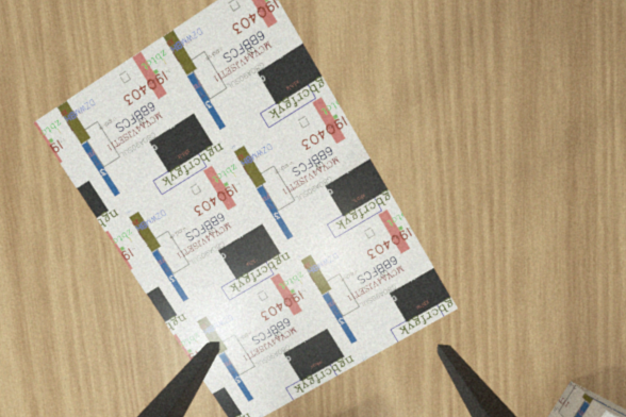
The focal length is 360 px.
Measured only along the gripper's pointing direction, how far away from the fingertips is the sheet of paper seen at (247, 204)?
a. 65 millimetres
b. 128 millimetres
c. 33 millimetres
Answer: b.
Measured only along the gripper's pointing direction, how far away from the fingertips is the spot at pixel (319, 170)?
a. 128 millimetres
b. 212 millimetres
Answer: a.
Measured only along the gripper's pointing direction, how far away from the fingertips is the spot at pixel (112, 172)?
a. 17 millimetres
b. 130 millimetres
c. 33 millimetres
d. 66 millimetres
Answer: b.
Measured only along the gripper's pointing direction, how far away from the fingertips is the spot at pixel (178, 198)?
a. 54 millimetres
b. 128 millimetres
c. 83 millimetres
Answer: b.
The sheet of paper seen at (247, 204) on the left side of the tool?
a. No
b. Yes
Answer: b.
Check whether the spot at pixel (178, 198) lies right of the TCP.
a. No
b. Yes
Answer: a.
